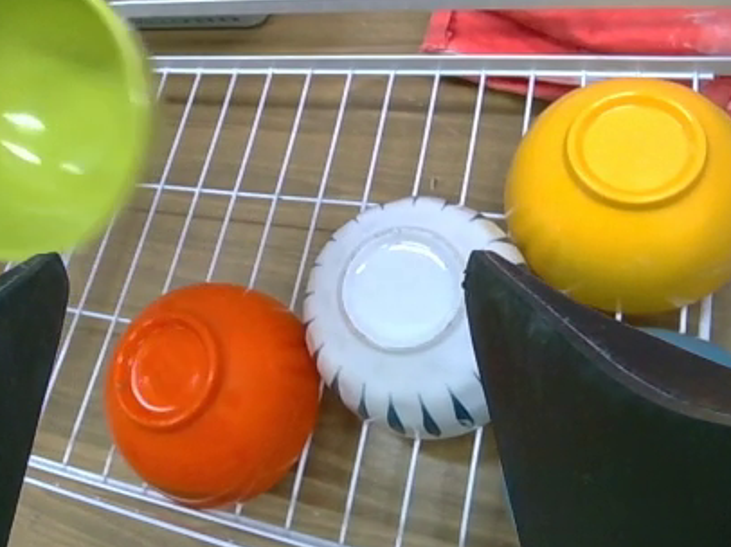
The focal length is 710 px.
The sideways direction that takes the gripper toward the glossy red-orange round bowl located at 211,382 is left.
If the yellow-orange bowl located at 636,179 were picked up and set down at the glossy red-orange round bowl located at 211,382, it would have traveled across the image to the left.
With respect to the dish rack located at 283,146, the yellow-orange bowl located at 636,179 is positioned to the right in the frame.
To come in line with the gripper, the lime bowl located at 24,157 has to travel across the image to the right.
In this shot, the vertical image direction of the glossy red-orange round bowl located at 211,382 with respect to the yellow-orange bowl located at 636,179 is down.
